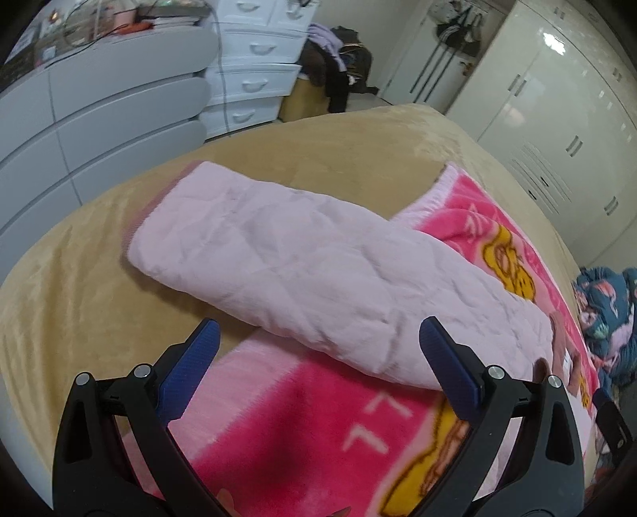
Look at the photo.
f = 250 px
Out of the spot at pixel (253, 117) and the spot at pixel (262, 339), closest to the camera is the spot at pixel (262, 339).
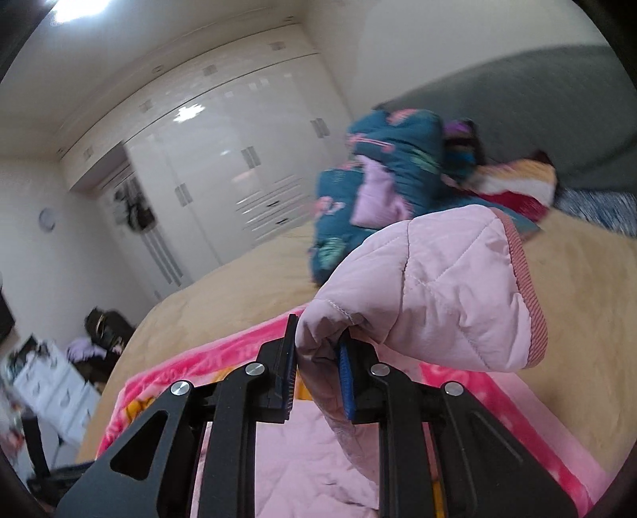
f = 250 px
Out of the spot at pixel (323, 59) and the spot at pixel (438, 112), closest to the camera is the spot at pixel (438, 112).
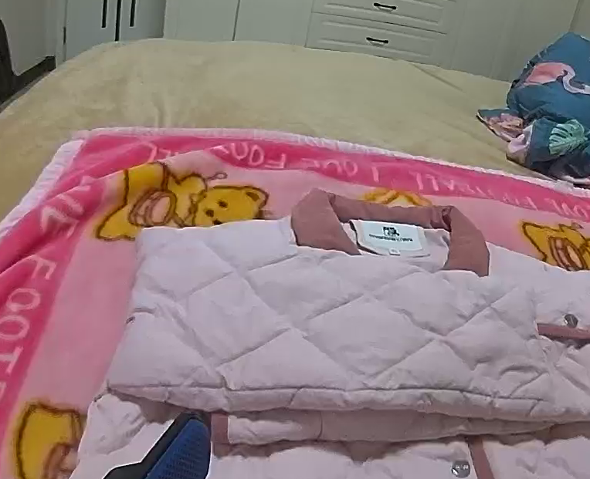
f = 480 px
Out of the spot at pixel (132, 206) and the spot at pixel (265, 14), closest to the camera is the spot at pixel (132, 206).
